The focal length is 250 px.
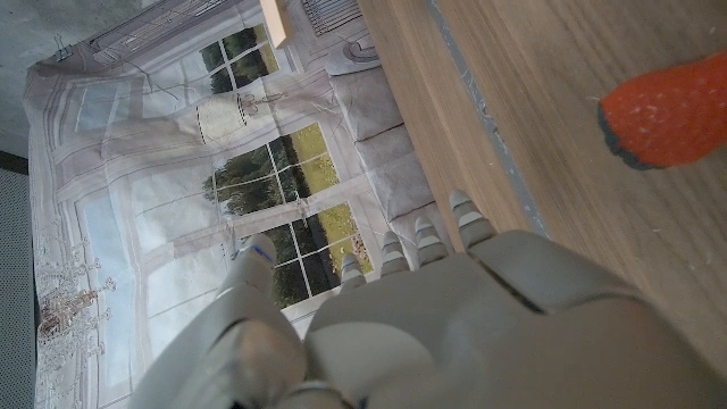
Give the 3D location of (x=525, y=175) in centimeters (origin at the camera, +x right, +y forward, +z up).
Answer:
(16.3, 24.6, 3.2)

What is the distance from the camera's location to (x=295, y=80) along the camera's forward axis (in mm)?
648

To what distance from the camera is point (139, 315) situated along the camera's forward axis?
470 millimetres

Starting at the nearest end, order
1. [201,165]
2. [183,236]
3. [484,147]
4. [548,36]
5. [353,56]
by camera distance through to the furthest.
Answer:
1. [548,36]
2. [484,147]
3. [183,236]
4. [201,165]
5. [353,56]

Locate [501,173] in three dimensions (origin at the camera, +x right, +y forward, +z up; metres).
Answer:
(0.159, 0.281, 0.038)

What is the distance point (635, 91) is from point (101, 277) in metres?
0.782

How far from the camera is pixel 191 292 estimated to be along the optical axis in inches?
17.96

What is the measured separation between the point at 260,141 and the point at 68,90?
55.8 cm

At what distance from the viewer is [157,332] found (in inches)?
17.68

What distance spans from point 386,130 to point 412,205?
0.576ft

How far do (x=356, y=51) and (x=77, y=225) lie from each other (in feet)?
2.382

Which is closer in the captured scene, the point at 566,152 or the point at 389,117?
the point at 566,152

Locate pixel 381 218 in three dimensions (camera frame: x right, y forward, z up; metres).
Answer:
(0.047, 0.522, -0.015)

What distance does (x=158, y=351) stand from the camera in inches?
17.40

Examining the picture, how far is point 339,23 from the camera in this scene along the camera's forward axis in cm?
66.9

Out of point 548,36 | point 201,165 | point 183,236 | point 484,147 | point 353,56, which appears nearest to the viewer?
point 548,36

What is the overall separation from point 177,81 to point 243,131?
281 mm

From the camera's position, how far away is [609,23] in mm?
143

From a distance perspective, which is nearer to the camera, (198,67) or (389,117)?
(389,117)

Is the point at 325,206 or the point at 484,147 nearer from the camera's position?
the point at 484,147

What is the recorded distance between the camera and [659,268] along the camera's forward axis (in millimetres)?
157

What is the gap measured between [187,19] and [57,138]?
0.428 metres

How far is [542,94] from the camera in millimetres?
200
